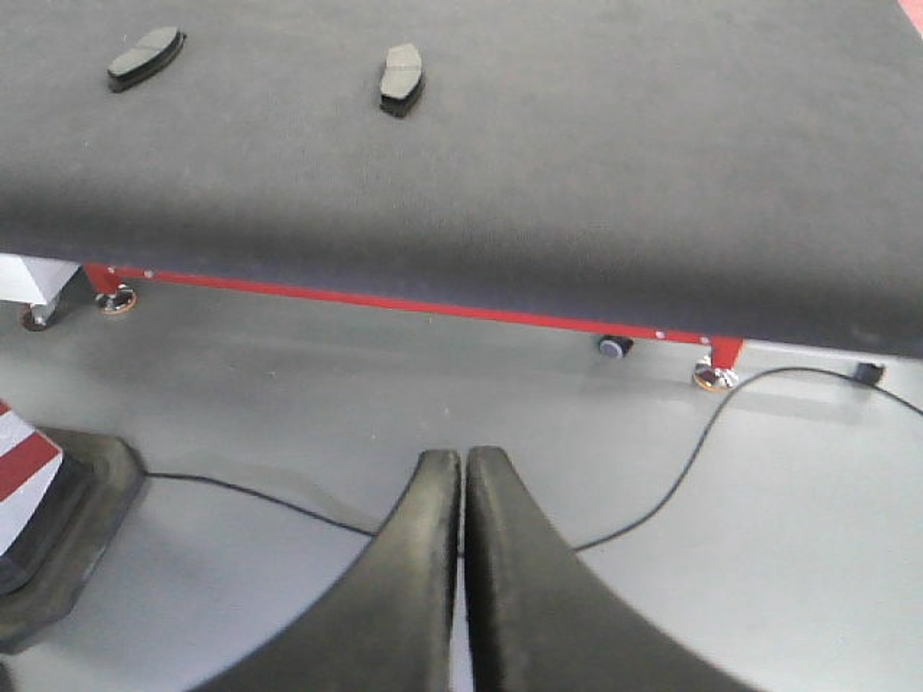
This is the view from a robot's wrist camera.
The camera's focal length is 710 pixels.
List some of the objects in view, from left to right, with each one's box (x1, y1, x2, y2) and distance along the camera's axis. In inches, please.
1. black floor base: [0, 430, 144, 653], 48.9 in
2. red and white box: [0, 401, 89, 595], 44.6 in

